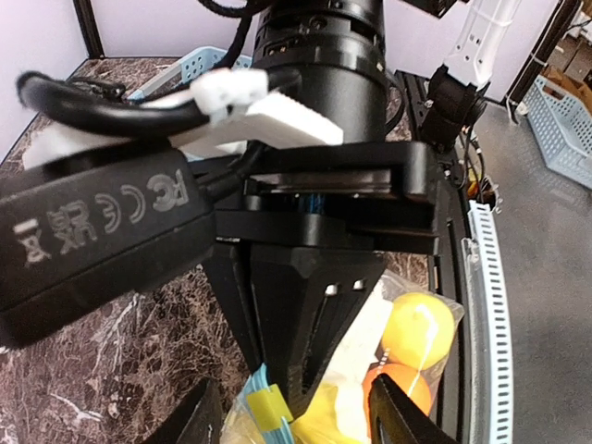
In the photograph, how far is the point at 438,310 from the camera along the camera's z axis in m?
0.262

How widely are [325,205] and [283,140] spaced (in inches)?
1.22

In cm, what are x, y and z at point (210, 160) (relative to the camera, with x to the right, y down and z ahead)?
(-2.7, -2.2, 10.6)

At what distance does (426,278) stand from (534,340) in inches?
7.57

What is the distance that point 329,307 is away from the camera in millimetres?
128

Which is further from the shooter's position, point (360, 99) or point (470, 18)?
point (470, 18)

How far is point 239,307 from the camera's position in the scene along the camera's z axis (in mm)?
104

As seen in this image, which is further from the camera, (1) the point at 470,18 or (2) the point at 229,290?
(1) the point at 470,18

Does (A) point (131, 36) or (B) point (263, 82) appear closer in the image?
(B) point (263, 82)

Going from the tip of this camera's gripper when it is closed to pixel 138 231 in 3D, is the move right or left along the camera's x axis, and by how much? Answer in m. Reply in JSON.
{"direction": "left", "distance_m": 0.027}

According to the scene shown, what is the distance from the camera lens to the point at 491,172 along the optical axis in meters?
0.473

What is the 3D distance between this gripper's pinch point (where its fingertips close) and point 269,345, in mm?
18

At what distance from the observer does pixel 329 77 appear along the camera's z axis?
3.74 inches

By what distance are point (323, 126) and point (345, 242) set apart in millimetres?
36

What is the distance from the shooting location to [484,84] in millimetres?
341

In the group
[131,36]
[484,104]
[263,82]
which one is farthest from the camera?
[131,36]

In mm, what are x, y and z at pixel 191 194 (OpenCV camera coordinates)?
(-18, -5, 57)

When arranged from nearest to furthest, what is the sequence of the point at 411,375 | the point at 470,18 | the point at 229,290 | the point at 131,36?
the point at 229,290 → the point at 411,375 → the point at 470,18 → the point at 131,36

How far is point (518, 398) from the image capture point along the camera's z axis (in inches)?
11.07

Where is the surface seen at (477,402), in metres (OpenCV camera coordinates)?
(0.219, 0.208, 0.281)

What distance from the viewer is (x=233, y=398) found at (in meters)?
0.277

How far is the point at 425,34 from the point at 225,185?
65.6 centimetres

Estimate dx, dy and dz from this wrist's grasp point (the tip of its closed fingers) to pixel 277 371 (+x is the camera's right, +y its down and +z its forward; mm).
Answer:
(-6, -4, 7)

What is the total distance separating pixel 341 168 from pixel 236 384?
0.276 m

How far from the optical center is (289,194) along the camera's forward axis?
0.097m

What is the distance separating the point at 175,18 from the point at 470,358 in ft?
2.611

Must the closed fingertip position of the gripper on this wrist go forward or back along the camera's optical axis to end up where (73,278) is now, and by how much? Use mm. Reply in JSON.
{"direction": "back", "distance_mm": 54}
